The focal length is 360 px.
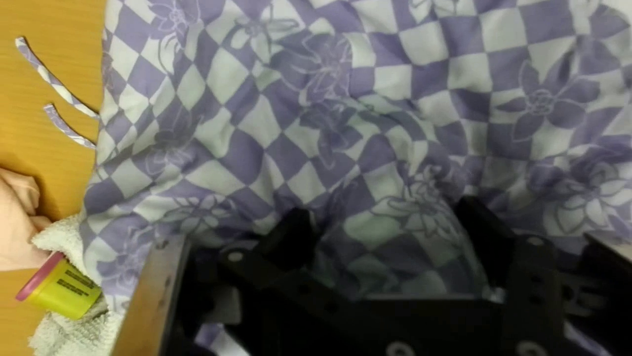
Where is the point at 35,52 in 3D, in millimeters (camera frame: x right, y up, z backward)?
(-247, 110, -319)

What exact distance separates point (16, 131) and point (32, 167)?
3.6cm

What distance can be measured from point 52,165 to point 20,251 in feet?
0.28

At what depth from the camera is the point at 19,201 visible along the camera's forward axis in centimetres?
33.7

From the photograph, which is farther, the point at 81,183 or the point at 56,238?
the point at 81,183

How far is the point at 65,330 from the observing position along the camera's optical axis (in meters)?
0.35

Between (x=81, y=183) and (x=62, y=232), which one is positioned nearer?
(x=62, y=232)

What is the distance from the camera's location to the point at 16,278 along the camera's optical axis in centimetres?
38.9

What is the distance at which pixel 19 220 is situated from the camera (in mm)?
334

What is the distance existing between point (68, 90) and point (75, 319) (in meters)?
0.21

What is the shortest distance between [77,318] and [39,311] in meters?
0.10

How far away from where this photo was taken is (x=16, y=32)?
31.5cm

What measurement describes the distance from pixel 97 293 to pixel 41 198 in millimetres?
111

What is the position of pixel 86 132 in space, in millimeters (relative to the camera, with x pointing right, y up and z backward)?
(-215, 43, -340)

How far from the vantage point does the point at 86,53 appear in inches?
12.58

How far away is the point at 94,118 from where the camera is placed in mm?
336

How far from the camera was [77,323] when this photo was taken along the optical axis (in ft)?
1.17

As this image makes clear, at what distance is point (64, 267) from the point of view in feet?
1.10

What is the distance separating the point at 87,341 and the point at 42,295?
5.7 centimetres

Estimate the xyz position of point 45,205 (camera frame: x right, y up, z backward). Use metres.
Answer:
(-0.270, -0.027, -0.362)
